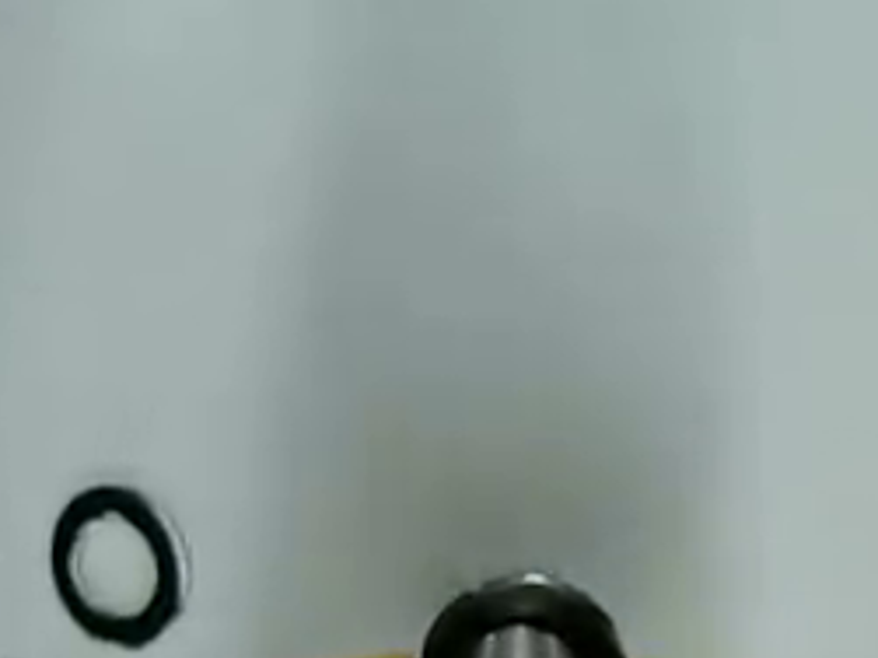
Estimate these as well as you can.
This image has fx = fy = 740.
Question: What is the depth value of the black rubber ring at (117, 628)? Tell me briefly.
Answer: The z-distance from the camera to the black rubber ring at (117, 628) is 140 millimeters.

